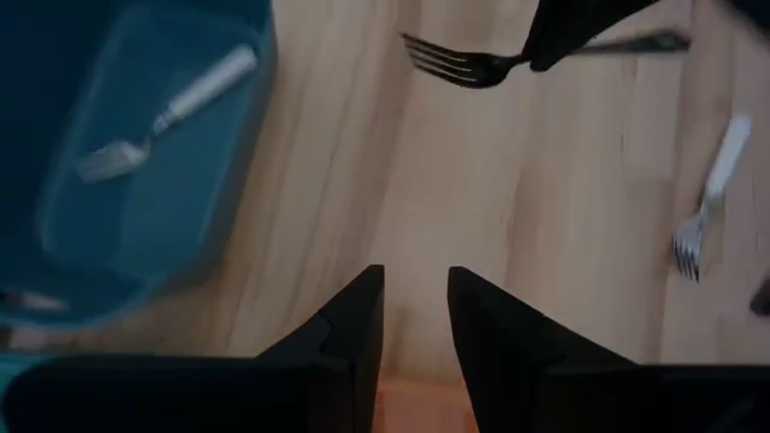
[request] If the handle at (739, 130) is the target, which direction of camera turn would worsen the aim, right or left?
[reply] left
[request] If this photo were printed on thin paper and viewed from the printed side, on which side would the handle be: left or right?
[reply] right
